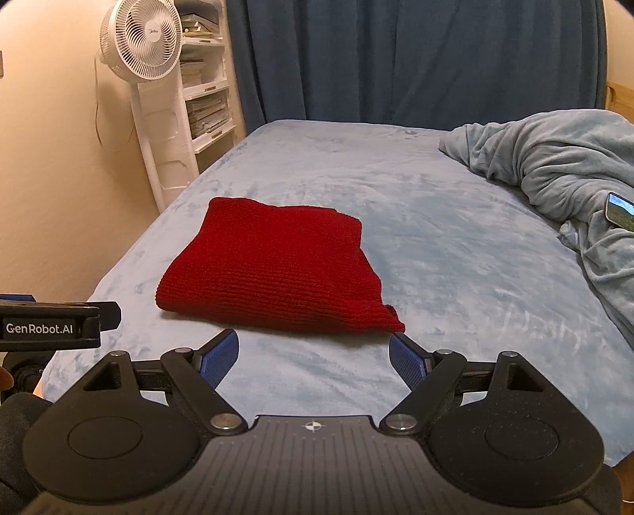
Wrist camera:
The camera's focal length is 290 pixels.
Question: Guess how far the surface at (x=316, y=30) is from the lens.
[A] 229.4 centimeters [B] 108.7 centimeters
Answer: [B]

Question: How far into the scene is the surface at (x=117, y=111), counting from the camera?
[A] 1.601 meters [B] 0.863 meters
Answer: [B]

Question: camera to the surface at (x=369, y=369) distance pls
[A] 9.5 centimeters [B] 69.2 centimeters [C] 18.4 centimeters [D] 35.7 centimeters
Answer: [D]

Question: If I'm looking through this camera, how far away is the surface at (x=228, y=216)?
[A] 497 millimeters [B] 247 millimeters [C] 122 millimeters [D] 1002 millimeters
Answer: [A]

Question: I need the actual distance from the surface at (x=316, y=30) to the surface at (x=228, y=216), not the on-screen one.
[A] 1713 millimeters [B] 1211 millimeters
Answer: [B]

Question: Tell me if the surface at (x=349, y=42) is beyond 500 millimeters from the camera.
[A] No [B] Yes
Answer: [B]

